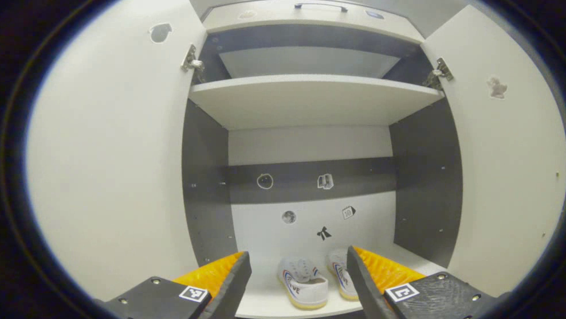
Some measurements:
The distance from the camera to the point at (x=185, y=246) comes out to 0.21 m.
From the viewpoint of this photo, the point at (x=203, y=156) is 0.36 m away.
The distance between the lens and the point at (x=318, y=37) is 0.34 m.
The estimated depth of the point at (x=297, y=100) from the camera is 0.37 m.
Of the point at (x=199, y=168) and the point at (x=346, y=51), the one sitting further away is the point at (x=346, y=51).
The segment joining the point at (x=297, y=100) and the point at (x=185, y=246) has a length of 0.37 m.
